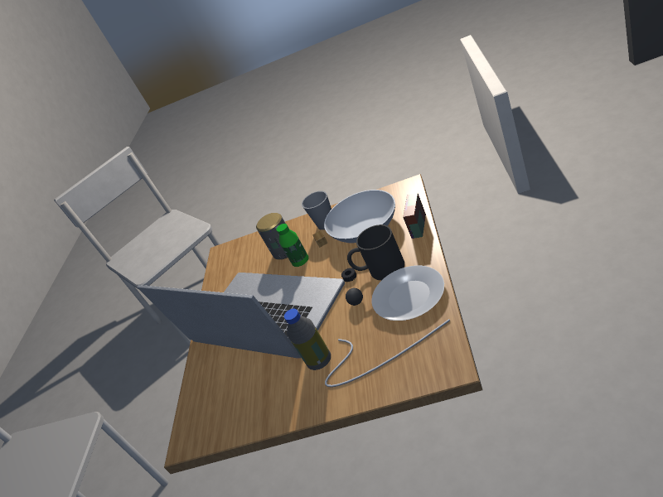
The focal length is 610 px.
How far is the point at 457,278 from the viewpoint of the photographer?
2.608 meters

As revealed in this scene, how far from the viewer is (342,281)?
4.755 ft

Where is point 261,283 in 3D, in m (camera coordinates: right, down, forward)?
(-0.181, 0.091, 1.566)

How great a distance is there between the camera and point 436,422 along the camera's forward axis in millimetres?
2118

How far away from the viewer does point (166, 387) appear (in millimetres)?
2804

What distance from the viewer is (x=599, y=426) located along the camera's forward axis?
188.5 centimetres

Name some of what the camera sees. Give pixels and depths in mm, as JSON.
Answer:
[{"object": "box", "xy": [414, 215], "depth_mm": 1439}, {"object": "cup", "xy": [317, 207], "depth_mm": 1605}, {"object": "plate", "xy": [408, 292], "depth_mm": 1344}, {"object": "can", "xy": [272, 234], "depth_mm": 1574}]

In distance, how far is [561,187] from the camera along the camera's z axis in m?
2.792

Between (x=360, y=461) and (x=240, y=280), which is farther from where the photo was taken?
(x=360, y=461)

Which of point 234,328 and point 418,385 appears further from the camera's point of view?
point 234,328

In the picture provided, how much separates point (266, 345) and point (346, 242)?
13.64 inches

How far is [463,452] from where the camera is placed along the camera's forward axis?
1.993 metres

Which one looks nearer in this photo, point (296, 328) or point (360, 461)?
point (296, 328)

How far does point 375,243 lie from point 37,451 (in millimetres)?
1474

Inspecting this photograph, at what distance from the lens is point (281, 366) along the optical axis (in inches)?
52.33

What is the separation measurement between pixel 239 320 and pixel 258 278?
0.307 meters

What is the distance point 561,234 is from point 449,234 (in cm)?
50.3

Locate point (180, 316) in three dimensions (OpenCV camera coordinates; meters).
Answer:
(-0.351, 0.157, 1.408)
